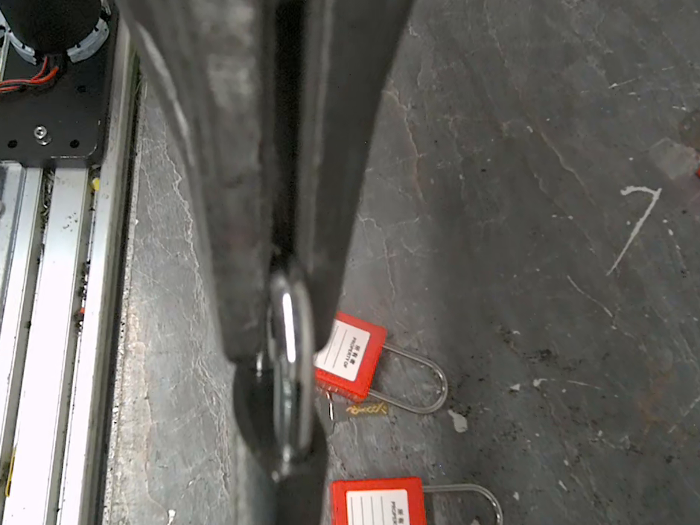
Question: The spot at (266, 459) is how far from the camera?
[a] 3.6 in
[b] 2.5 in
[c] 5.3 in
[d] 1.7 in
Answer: [b]

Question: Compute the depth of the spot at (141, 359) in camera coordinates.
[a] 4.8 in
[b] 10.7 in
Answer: [b]

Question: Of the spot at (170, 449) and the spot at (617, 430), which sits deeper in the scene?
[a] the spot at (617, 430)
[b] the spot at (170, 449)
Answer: [a]

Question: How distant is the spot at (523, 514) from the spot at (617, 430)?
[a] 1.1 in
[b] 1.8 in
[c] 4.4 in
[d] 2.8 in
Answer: [d]

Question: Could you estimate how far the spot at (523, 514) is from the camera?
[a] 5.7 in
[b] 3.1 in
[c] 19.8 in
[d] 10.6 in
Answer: [d]

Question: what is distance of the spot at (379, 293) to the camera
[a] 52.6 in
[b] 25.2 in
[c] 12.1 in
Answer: [c]

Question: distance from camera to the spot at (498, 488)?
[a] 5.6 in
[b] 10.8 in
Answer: [b]

